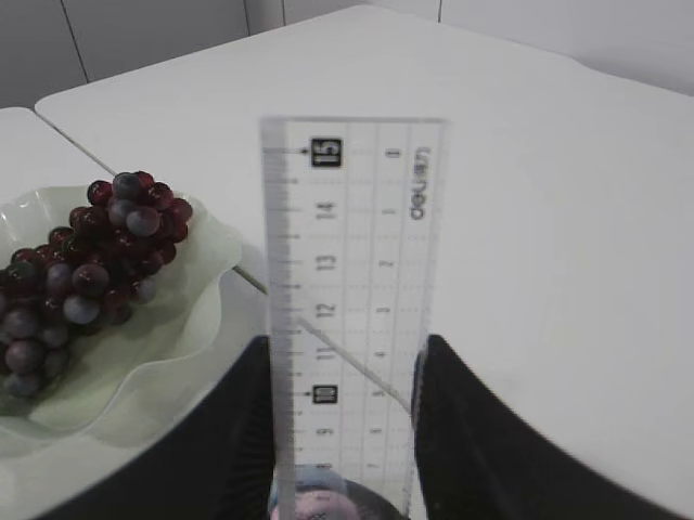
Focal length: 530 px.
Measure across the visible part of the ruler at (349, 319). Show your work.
Physical size: about 3.0 cm
Opposite edges: (269, 319), (427, 319)
Apparent size = 427 - 269 = 158 px
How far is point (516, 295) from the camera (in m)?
0.385
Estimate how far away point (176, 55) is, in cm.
114.1
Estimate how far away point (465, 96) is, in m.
0.653
